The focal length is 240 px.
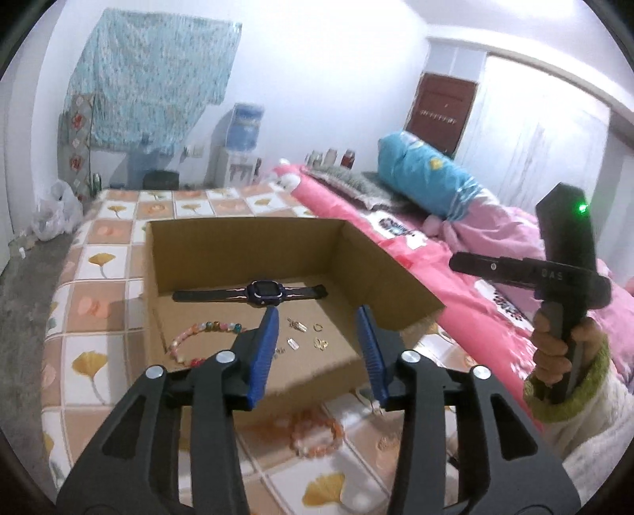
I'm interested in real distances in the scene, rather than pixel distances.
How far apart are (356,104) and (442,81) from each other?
1.340 m

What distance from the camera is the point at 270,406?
151mm

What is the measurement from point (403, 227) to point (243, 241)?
55.4cm

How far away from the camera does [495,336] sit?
13.87 inches

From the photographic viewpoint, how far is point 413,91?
249.9 centimetres

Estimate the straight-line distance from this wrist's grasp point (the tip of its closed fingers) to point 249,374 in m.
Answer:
0.062

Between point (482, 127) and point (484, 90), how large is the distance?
0.516 metres

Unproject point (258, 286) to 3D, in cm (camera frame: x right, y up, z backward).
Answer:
(-8.8, -4.8, -34.0)

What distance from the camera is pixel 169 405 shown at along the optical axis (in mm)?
56

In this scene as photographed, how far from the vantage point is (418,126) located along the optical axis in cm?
261.4

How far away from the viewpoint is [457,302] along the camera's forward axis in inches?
16.36

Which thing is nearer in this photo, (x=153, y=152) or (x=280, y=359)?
(x=280, y=359)

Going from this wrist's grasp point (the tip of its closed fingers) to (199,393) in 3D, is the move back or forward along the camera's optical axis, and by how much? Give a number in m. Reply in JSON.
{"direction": "back", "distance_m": 0.072}

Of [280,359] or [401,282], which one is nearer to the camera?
[280,359]

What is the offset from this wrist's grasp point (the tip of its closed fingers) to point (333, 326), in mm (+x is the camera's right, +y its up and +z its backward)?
(20, -71, -208)

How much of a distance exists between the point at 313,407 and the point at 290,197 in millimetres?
575

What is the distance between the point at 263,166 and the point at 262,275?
6.346 ft

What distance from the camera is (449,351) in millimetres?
331

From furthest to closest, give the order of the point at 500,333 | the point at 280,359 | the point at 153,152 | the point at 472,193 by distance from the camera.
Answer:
the point at 153,152 → the point at 472,193 → the point at 500,333 → the point at 280,359

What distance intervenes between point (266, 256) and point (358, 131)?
2.483 meters

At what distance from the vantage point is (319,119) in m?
2.067

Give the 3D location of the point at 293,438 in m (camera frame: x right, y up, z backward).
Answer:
(-0.026, -0.183, -0.188)

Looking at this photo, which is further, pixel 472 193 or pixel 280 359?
pixel 472 193

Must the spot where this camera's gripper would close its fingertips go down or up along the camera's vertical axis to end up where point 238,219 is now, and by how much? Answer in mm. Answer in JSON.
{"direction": "up", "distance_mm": 78}

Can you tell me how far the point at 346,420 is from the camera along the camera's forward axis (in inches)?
8.67

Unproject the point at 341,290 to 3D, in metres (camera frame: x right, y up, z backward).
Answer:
(0.038, -0.064, -0.412)

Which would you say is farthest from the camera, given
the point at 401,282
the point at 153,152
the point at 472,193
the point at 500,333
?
the point at 153,152
